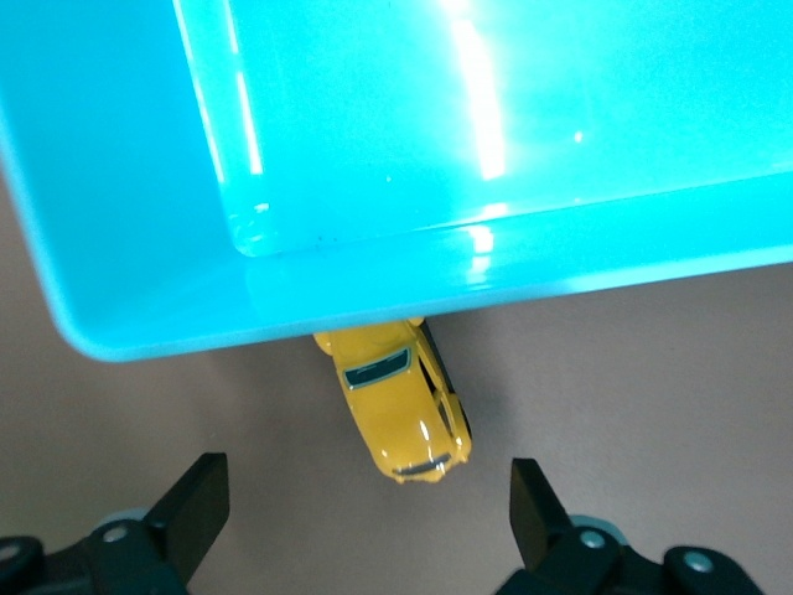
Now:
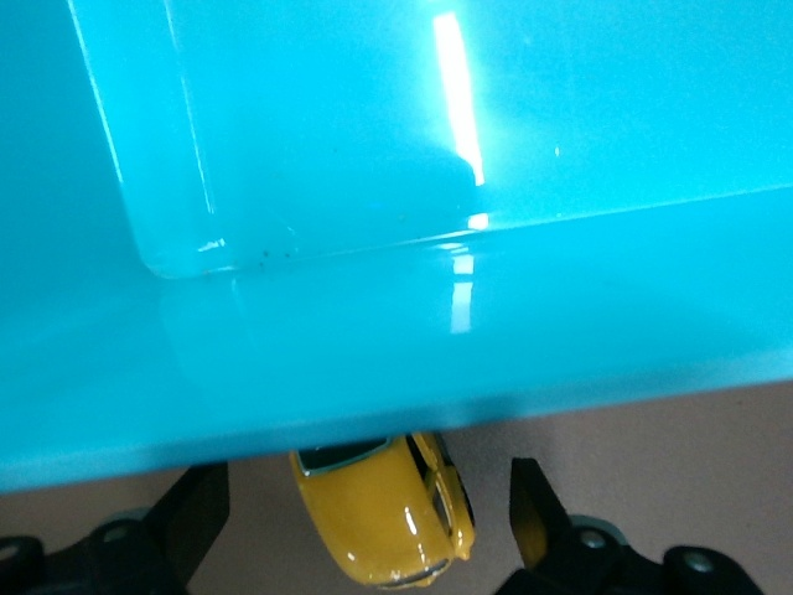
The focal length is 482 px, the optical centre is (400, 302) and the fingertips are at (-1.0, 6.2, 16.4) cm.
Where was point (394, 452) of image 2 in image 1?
[412, 373]
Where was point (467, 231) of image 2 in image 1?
[487, 217]
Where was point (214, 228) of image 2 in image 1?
[283, 220]
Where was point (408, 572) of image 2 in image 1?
[419, 461]
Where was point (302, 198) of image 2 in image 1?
[349, 198]
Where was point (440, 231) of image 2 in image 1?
[464, 217]
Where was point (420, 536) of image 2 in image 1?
[429, 436]
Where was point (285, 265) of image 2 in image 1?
[334, 246]
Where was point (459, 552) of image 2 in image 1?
[459, 455]
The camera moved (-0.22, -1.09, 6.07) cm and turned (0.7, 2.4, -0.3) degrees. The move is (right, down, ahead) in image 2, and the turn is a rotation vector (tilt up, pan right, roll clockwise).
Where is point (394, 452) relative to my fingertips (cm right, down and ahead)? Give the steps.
Match in image 1: (412, 373)
Lens distortion: small
Without the rotation = (412, 373) rotated by (-0.7, -2.4, 0.3) degrees = (391, 379)
Shift in y = 379 - 452 = -73 px
Pixels from centre = 379 - 302 = 77 px
Depth = (focal length · move down - pixels from centre · move ahead) / shift = (482 · (-1.09) - 77 · 6.07) / (-73) = (-525.38 - 467.39) / (-73) = -992.77 / (-73) = 13.6 cm
Right of the camera = (x - centre x) · depth / focal length = (394 - 400) · 13.6 / 482 = -0.2 cm
Down from the camera = (y - centre y) · depth / focal length = (452 - 302) · 13.6 / 482 = 4.2 cm
From the fingertips = (right, down, depth) - fingertips = (-0.2, 4.2, 13.6) - (-1.0, 6.2, 16.4) = (0.8, -2.0, -2.8) cm
Between the fingers? no
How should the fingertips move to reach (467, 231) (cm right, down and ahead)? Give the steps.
Match in image 1: (487, 217)
Lens distortion: small
Without the rotation = (487, 217) rotated by (-0.7, -2.4, 0.3) degrees = (467, 224)
Shift in y = 224 - 231 = -7 px, too small to triangulate
Depth by eye ≈ 15.0 cm
Right of the camera = (x - centre x) · depth / focal length = (467 - 400) · 15.0 / 482 = 2.1 cm
Down from the camera = (y - centre y) · depth / focal length = (231 - 302) · 15.0 / 482 = -2.2 cm
From the fingertips = (right, down, depth) - fingertips = (2.1, -2.2, 15.0) - (-1.0, 6.2, 16.4) = (3.1, -8.4, -1.4) cm
Between the fingers? no
